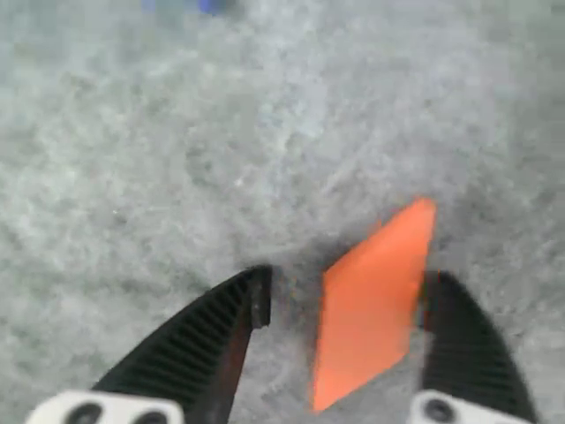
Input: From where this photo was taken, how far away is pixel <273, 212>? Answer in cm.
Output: 10.9 cm
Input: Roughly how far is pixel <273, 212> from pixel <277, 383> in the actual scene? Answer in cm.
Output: 6.3 cm
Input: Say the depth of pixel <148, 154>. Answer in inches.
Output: 4.0 in
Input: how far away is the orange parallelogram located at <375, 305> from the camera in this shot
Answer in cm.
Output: 11.6 cm
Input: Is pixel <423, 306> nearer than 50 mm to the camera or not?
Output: No
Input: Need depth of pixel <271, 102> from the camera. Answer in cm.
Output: 9.6 cm
